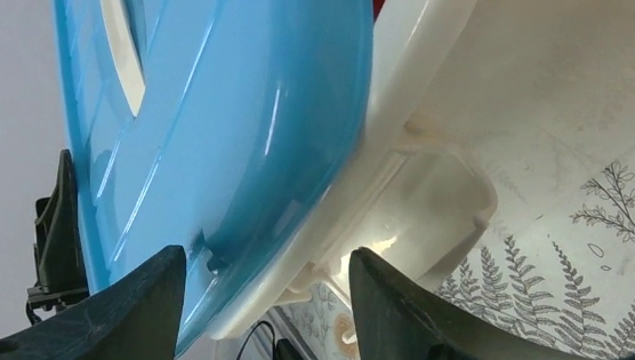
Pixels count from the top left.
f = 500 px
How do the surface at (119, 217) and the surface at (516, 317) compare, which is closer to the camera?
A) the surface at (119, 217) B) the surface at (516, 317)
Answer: A
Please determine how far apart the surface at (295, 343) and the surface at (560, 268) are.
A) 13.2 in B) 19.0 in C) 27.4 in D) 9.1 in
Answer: A
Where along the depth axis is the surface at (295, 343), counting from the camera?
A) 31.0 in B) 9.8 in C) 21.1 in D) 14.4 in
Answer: C
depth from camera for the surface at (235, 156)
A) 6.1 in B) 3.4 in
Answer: A
